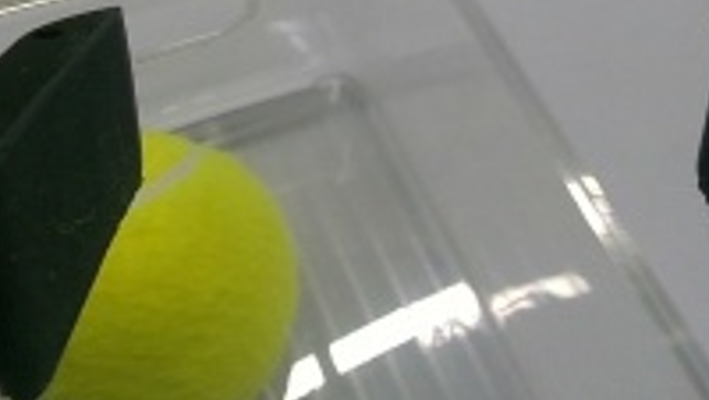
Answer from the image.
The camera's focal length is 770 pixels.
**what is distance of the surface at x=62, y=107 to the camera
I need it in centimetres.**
8.4 cm

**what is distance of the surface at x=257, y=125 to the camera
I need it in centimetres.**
22.8 cm

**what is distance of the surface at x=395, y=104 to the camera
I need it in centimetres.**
23.7 cm

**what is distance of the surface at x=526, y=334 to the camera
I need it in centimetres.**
20.8 cm

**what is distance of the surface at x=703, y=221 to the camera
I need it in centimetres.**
22.9 cm

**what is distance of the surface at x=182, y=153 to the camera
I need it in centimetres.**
15.6 cm

